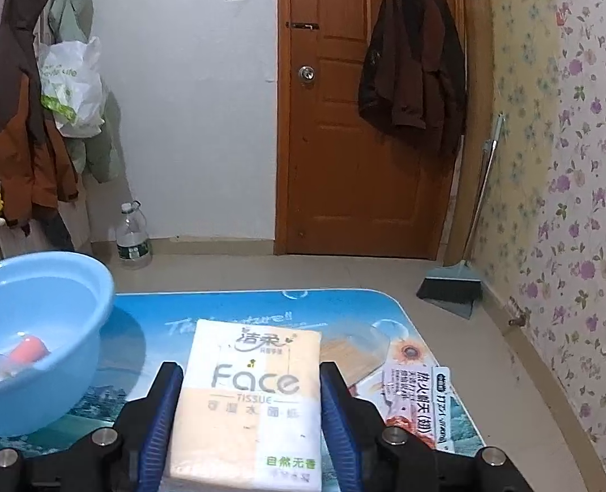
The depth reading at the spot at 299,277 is 1.61 m.
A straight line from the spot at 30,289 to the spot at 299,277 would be 1.33 m long.
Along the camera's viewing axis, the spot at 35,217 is 0.96 m out.
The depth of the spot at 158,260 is 1.65 m.
